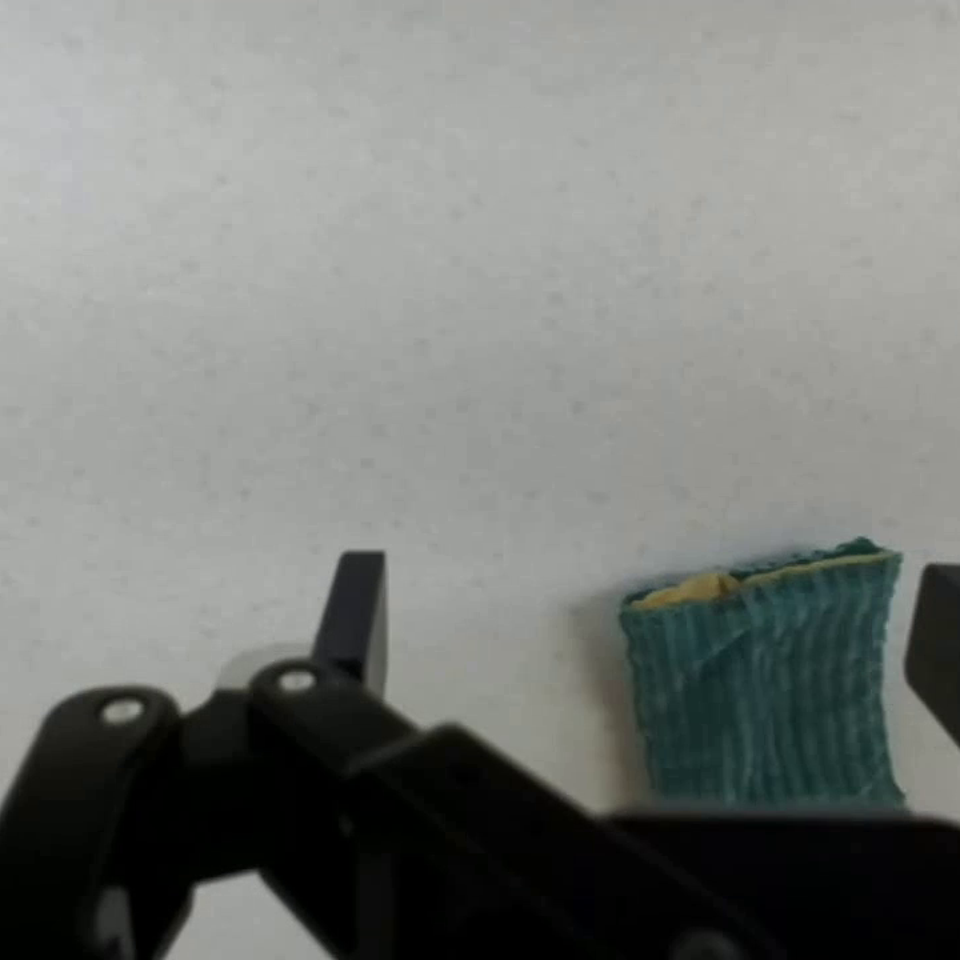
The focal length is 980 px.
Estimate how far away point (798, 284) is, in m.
0.27
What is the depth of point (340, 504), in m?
0.29
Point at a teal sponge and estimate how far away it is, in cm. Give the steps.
Location: (760, 638)
Endpoints: (632, 676), (881, 672)
Apparent size = sqrt((881 - 632)^2 + (676 - 672)^2) = 249 px
Physical size ≈ 7.4 cm
Distance from the camera = focal length * physical size / apparent size = 980 * 7.4 / 249 = 29.1 cm
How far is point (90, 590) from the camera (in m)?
0.30
